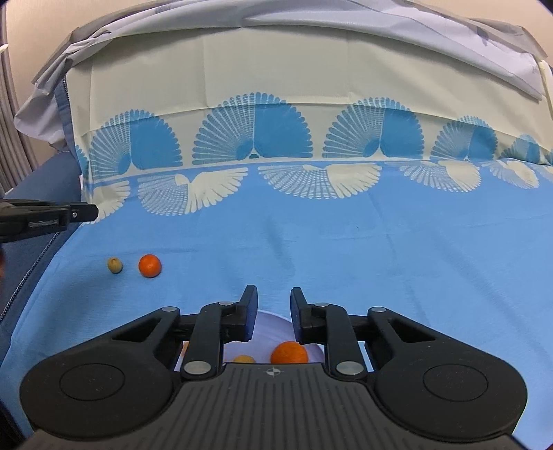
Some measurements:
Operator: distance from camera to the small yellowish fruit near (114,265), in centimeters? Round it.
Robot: 37 centimetres
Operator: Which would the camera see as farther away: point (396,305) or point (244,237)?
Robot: point (244,237)
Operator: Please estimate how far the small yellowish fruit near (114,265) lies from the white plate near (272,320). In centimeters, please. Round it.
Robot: 29 centimetres
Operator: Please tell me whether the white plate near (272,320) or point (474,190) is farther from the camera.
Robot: point (474,190)
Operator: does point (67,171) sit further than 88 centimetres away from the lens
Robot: no
